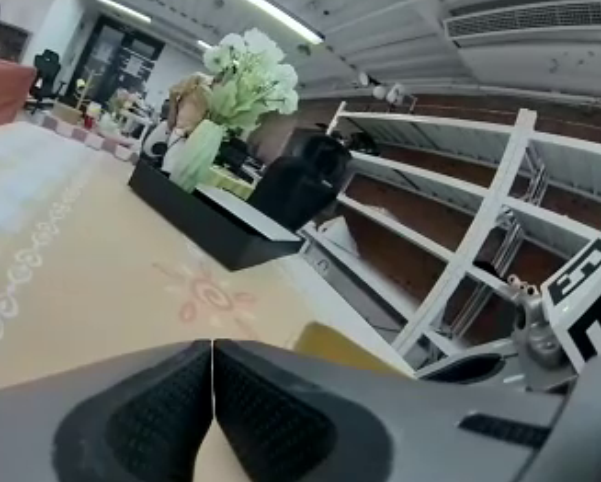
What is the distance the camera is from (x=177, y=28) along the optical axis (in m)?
3.67

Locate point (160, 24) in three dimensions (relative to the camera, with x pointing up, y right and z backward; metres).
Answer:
(3.761, -2.170, -3.506)

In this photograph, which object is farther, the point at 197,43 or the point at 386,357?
the point at 197,43

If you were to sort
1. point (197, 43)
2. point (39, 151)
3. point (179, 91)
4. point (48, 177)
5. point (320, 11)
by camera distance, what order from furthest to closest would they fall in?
point (197, 43) > point (320, 11) > point (179, 91) > point (39, 151) > point (48, 177)

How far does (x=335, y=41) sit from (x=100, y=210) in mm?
4032

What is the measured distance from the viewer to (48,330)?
0.340 feet

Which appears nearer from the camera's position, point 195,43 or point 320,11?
point 320,11

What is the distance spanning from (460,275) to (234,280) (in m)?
1.61

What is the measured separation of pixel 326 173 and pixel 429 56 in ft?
8.91

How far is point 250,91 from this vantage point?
371 millimetres

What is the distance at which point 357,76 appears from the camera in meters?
3.98

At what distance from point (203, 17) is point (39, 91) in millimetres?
3071

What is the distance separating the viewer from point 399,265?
261.0 cm

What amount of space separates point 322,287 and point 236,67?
1.241 feet

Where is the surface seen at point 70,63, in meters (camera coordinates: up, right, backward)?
(3.316, -4.048, -3.298)

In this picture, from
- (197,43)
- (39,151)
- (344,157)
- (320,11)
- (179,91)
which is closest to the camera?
(39,151)

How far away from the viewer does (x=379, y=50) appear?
3.06m

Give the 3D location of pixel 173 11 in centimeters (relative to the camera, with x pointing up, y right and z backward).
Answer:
(396.2, -191.5, -347.2)

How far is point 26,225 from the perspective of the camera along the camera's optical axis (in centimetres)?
14.6

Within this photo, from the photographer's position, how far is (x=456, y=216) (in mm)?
2343

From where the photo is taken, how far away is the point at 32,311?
10.3cm

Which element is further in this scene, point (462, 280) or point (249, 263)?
point (462, 280)

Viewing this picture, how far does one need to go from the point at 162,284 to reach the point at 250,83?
0.31 meters
